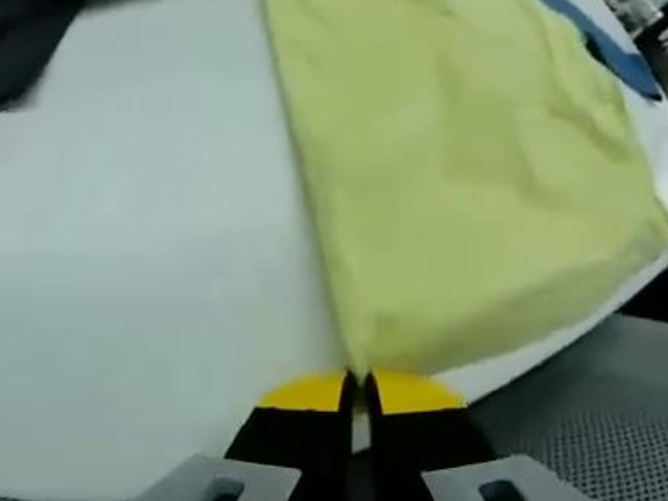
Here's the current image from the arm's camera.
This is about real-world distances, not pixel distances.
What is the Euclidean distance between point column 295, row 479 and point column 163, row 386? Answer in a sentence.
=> In the real scene, point column 295, row 479 and point column 163, row 386 are separated by 6.7 centimeters, point to point.
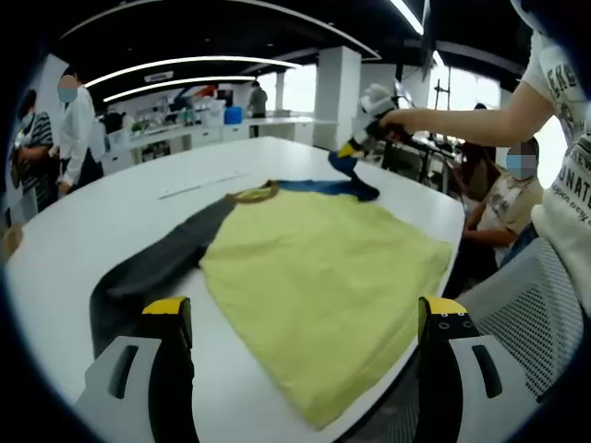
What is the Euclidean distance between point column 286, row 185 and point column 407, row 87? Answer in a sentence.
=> In the real scene, point column 286, row 185 and point column 407, row 87 are separated by 465.3 centimeters, point to point.
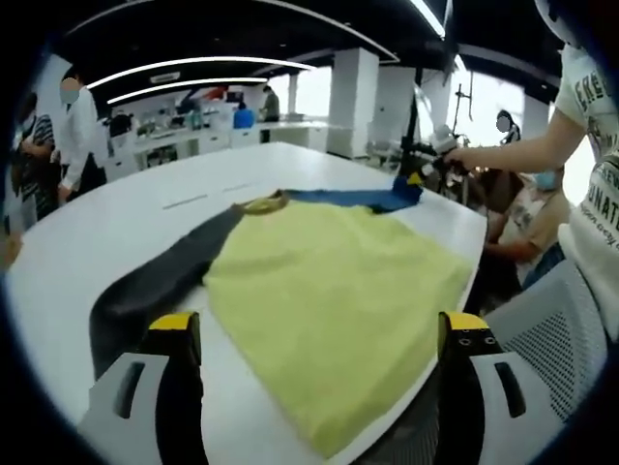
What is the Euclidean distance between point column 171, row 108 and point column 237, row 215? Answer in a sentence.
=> In the real scene, point column 171, row 108 and point column 237, row 215 are separated by 617.2 centimeters, point to point.
